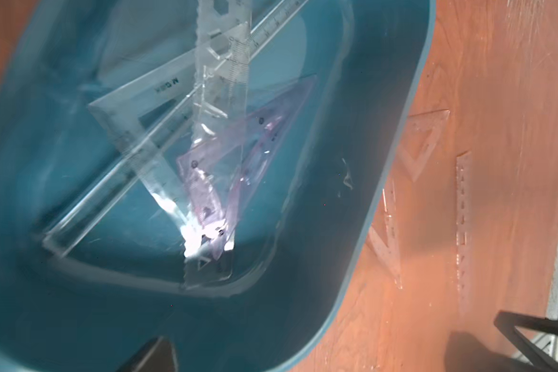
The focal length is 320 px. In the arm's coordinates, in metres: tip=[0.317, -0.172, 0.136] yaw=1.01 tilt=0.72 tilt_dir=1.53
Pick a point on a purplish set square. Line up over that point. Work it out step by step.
Purplish set square: at (239, 156)
Spot straight below the gripper: (192, 229)
Error right in the image ≈ 0.030 m
Error up in the image ≈ 0.038 m
Image right, in the arm's axes = (cos(yaw), sin(yaw)) = (cos(1.01), sin(1.01)) = (0.532, 0.847)
Image up, in the arm's axes = (-sin(yaw), cos(yaw)) = (-0.847, 0.532)
Move = error right × image right + error up × image up = 0.030 × (0.532, 0.847) + 0.038 × (-0.847, 0.532) = (-0.016, 0.046) m
New position = tip + move = (0.317, -0.172) + (-0.016, 0.046) = (0.301, -0.126) m
Distance to move = √((-0.016)² + 0.046²) = 0.049 m
Lined up to begin with (within 0.02 m)? 0.049 ≥ 0.02, so no
